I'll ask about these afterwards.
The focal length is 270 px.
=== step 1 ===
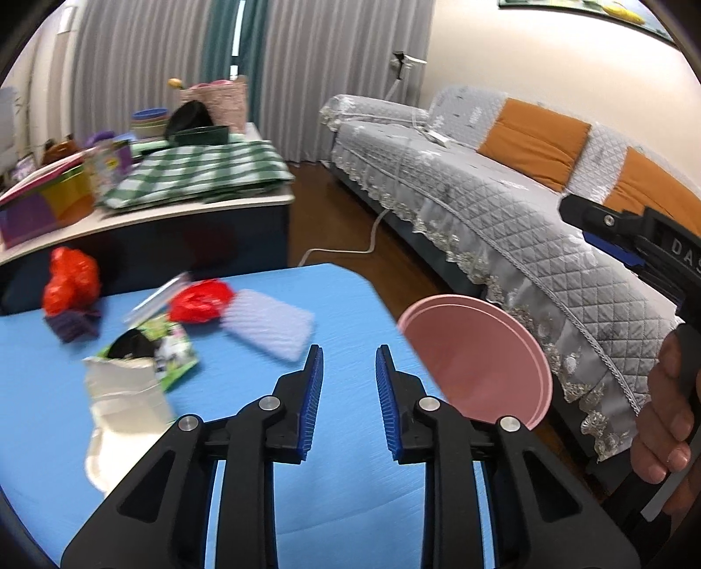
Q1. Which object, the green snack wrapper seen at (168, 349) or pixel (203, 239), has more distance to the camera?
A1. pixel (203, 239)

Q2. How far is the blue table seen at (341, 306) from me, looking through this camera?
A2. 31.5 centimetres

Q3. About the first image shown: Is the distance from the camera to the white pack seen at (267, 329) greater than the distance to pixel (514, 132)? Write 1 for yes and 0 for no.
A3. 0

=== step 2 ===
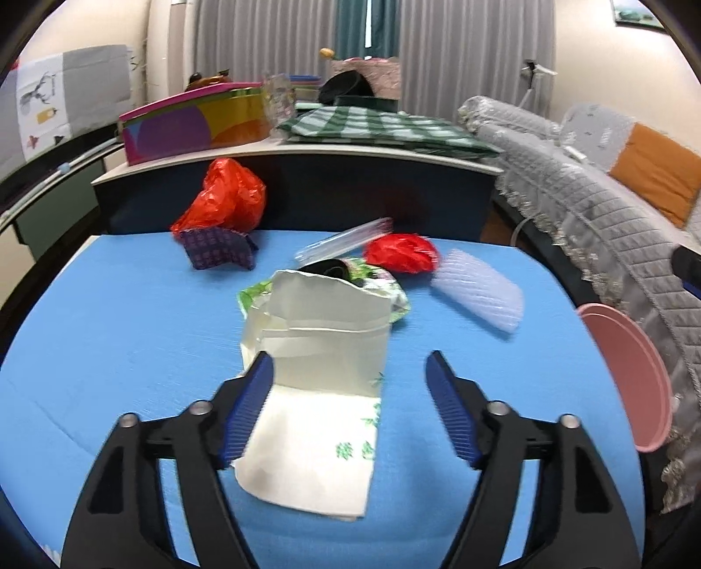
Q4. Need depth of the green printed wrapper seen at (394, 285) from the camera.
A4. 21.3 centimetres

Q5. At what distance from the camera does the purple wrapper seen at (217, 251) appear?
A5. 25.1 centimetres

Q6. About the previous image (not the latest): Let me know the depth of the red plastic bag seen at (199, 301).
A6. 24.1 centimetres

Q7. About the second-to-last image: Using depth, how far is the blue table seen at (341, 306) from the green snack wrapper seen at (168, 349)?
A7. 19.7 centimetres

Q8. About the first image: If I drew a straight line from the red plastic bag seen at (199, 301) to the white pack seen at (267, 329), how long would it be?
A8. 7.8 centimetres

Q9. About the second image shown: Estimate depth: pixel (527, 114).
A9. 118.5 centimetres

